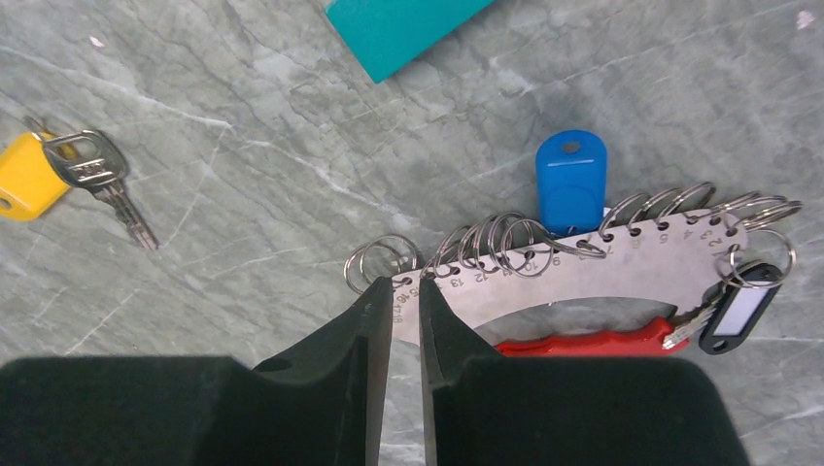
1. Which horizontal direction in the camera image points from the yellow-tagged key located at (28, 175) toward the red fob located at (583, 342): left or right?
right
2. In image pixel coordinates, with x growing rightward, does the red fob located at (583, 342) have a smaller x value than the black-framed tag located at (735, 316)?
yes
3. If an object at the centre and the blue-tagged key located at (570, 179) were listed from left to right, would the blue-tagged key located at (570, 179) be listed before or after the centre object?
after
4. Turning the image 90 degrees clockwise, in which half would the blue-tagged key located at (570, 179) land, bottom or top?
bottom
